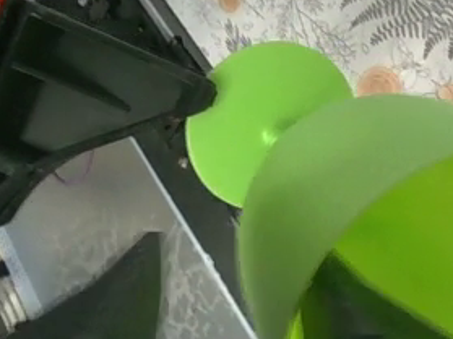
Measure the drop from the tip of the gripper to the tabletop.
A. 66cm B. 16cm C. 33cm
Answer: C
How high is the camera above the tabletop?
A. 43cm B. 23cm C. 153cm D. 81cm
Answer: A
